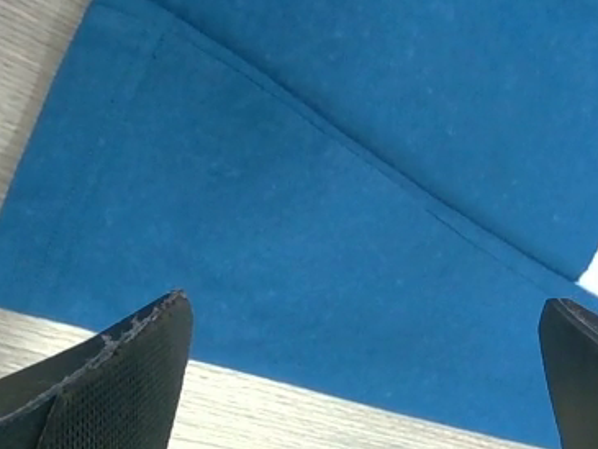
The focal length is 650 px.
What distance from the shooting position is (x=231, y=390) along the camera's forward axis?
289mm

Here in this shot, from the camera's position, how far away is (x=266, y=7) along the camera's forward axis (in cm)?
24.4

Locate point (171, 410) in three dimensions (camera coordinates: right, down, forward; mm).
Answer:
(-26, 38, 135)

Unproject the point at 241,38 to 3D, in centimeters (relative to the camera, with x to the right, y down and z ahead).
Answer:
(-2.1, -6.9, 24.5)

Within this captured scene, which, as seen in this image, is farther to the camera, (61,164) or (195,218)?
(195,218)

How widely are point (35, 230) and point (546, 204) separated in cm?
22.8

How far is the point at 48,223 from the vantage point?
9.56 inches

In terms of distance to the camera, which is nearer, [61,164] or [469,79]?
[61,164]

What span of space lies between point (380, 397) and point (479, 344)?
0.058 metres

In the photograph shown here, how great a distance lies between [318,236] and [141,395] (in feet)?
0.544

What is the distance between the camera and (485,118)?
286 millimetres

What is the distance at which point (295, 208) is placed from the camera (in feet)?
0.889

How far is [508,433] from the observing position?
13.73 inches

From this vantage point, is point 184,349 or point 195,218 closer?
point 184,349

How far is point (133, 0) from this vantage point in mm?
228

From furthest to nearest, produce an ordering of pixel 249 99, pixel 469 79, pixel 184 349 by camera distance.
pixel 469 79 > pixel 249 99 > pixel 184 349

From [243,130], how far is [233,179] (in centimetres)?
2.0

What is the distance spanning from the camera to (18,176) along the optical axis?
0.770 feet

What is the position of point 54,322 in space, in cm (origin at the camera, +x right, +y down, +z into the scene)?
(-9.1, 3.7, 25.6)

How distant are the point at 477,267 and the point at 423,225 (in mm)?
40

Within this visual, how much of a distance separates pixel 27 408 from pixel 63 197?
16.8 cm

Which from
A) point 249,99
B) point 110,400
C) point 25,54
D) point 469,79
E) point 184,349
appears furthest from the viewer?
point 469,79

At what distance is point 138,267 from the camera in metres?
0.258
